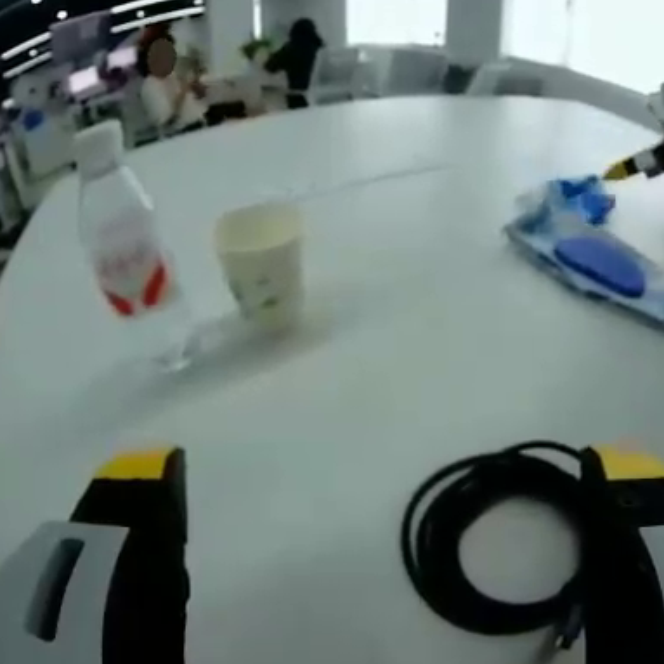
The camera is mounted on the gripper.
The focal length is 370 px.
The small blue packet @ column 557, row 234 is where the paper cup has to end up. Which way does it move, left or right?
right
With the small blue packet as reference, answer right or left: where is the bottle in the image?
left
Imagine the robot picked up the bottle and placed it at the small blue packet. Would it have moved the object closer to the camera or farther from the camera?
farther
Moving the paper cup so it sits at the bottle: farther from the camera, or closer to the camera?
closer
